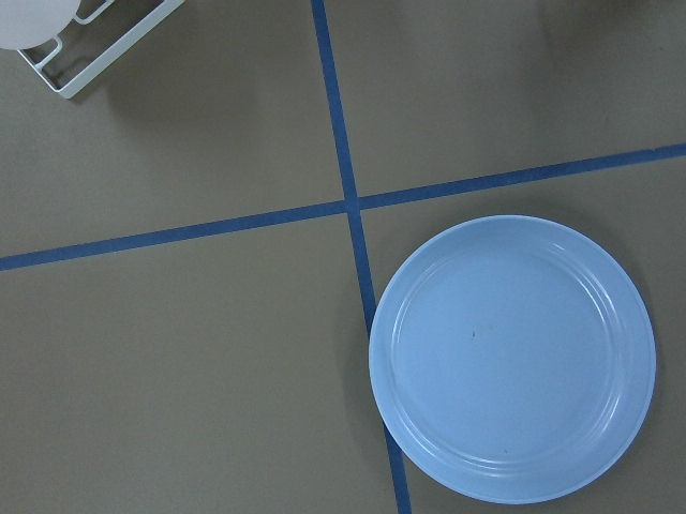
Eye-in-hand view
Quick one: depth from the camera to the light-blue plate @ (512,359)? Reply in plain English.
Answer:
Estimated at 379 mm.
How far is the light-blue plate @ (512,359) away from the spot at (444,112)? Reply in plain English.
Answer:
Around 197 mm.
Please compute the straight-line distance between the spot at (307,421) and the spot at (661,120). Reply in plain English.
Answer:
Somewhere around 360 mm.
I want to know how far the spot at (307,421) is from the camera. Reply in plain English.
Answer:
379 mm.
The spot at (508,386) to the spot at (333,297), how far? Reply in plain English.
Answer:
Roughly 148 mm in a straight line.
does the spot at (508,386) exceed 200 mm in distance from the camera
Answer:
yes
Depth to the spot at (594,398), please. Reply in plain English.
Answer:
Roughly 375 mm.
